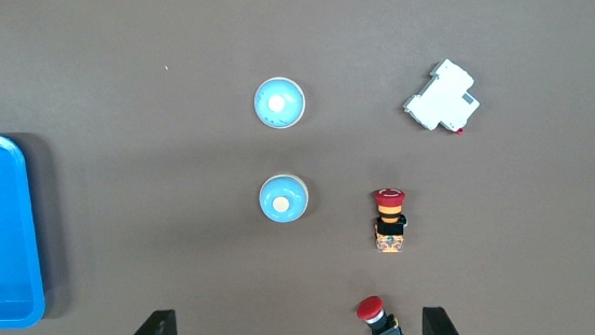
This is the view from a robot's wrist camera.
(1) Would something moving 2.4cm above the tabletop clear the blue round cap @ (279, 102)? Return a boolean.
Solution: False
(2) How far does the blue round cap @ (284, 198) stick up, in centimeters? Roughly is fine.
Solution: ~4cm.
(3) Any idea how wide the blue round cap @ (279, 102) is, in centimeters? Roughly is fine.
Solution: ~6cm.
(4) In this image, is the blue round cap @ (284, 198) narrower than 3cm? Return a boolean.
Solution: False
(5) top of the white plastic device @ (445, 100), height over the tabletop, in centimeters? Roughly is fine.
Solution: ~3cm.
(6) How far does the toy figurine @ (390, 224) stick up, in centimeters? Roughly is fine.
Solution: ~3cm.
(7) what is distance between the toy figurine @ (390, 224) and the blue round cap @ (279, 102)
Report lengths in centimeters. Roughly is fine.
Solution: ~20cm.
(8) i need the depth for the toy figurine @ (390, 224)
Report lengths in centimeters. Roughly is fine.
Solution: ~53cm.
